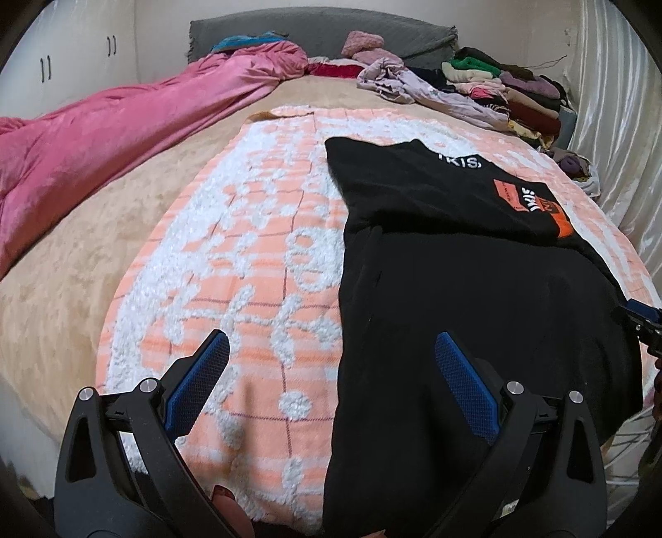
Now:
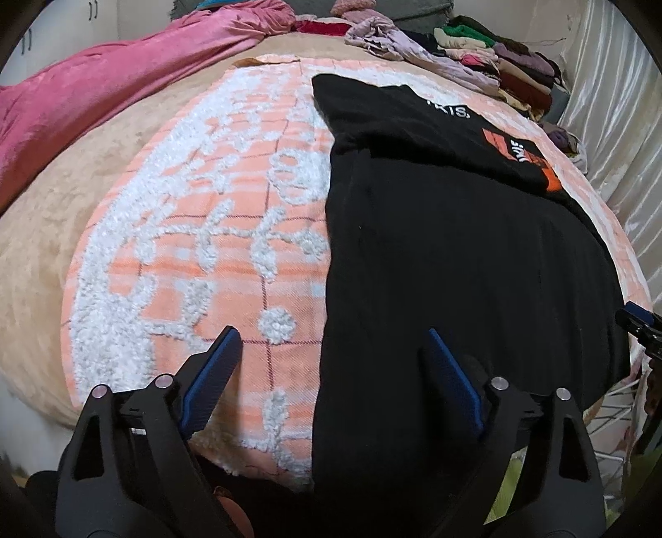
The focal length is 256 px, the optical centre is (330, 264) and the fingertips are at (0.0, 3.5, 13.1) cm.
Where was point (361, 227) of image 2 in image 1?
[370, 318]
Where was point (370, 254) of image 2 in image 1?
[378, 344]
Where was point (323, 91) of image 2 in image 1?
[336, 158]
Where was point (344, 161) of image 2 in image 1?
[357, 242]
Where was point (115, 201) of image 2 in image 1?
[141, 273]
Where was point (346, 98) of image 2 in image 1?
[359, 165]
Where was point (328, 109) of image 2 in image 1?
[341, 179]
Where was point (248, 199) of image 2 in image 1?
[267, 285]
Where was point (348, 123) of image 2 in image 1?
[361, 197]
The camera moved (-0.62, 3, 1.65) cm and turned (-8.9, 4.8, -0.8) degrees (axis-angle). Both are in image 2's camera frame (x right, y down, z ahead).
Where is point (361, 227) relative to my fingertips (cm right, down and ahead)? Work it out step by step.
Same point in image 1: (370, 318)
Lens distortion: small
Corrected for the turn = (370, 318) rotated by (8.9, -4.8, 0.8) degrees = (347, 278)
Disparity in y = 278 - 227 = 51 px
Pixels from centre = 278 - 264 = 14 px
Depth = (focal length · move down - pixels from centre · move ahead) / disparity = (256 · 3 - 14 · 1.65) / 51 = (768 - 23.1) / 51 = 744.9 / 51 = 14.6 cm
Right of the camera = (x - centre x) · depth / focal length = (361 - 330) · 14.6 / 256 = 1.8 cm
Down from the camera = (y - centre y) · depth / focal length = (227 - 264) · 14.6 / 256 = -2.1 cm
From the fingertips = (right, down, depth) - fingertips = (1.8, -2.1, 14.6) - (0.0, 3.5, 13.1) = (1.8, -5.6, 1.5) cm
Between the fingers? no
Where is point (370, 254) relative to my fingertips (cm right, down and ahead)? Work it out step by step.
Same point in image 1: (378, 344)
Lens distortion: too large to triangulate
Depth ≈ 13.6 cm
Right of the camera = (x - centre x) · depth / focal length = (370 - 330) · 13.6 / 256 = 2.1 cm
Down from the camera = (y - centre y) · depth / focal length = (254 - 264) · 13.6 / 256 = -0.5 cm
From the fingertips = (right, down, depth) - fingertips = (2.1, -0.5, 13.6) - (0.0, 3.5, 13.1) = (2.1, -4.0, 0.5) cm
Between the fingers? no
